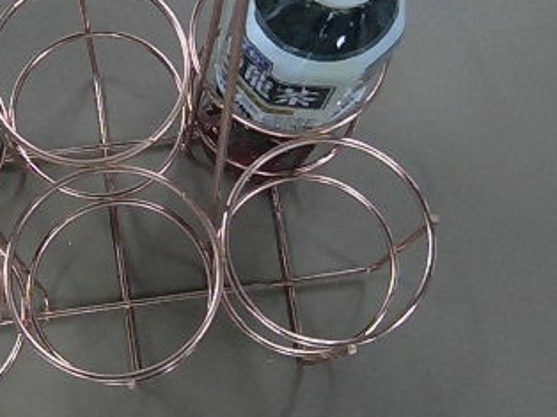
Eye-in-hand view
<question>How far away does the surface at (31, 228) sit from the point where this was shot in cm? Tell me briefly.</question>
<answer>From the lens, the surface at (31, 228) is about 43.4 cm away.</answer>
<question>What is the distance between the camera and the surface at (465, 373) in cm? Tell me briefly.</question>
<answer>In this image, the depth of the surface at (465, 373) is roughly 44.6 cm.</answer>
<question>How far back from the lens is the surface at (162, 304) in cm? Tell me briefly.</question>
<answer>The camera is separated from the surface at (162, 304) by 43.3 cm.</answer>
<question>What distance separates the surface at (31, 228) from the surface at (479, 204) in cm? Tell me briefly.</question>
<answer>distance from the surface at (31, 228) to the surface at (479, 204) is roughly 24.6 cm</answer>
<question>Where along the depth axis is the surface at (133, 181), counting from the camera in cm? Tell me briefly.</question>
<answer>The estimated depth of the surface at (133, 181) from the camera is 44.8 cm.</answer>
